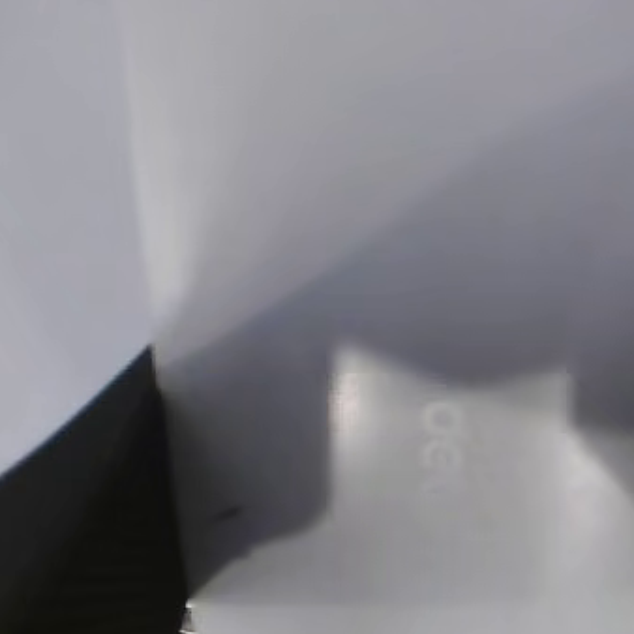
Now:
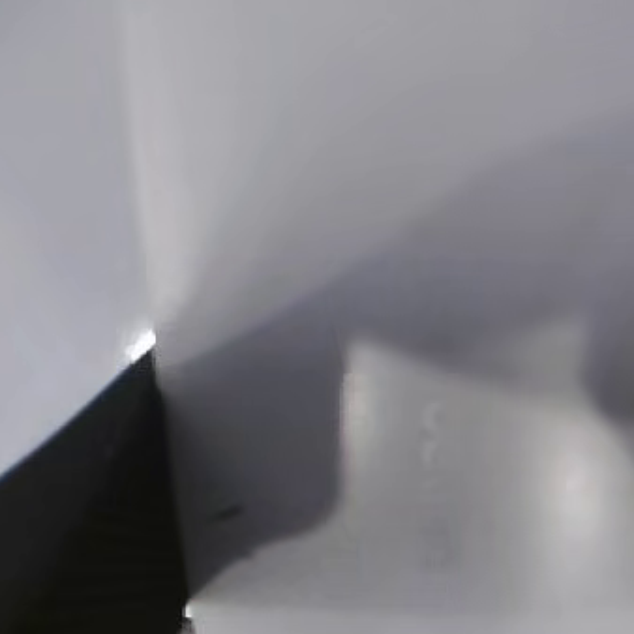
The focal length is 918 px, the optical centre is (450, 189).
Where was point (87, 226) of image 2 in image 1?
[48, 238]
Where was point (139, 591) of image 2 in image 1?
on the gripper
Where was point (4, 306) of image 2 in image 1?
out of view
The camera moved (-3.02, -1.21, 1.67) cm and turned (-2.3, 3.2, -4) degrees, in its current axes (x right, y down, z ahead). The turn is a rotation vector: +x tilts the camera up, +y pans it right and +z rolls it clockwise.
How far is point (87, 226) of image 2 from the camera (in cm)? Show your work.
In image 1: (48, 238)
Lens distortion: small
With the camera's turn undone = (48, 238) rotated by (2.3, -3.2, 4) degrees = (-16, 171)
Shift in x = -16 − 87 = -103 px
Pixels from centre = -16 − 450 = -466 px
Depth = (focal length × move right − pixels from centre × move ahead) ÷ shift = (918 × (-3.02) − (-466) × 1.67) ÷ (-103) = (-2772.36 − (-778.22)) ÷ (-103) = -1994.14 ÷ (-103) = 19.4 cm
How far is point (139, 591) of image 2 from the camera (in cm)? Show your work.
In image 1: it moves with the camera, so can't triangulate
Estimated depth ≈ 9.0 cm
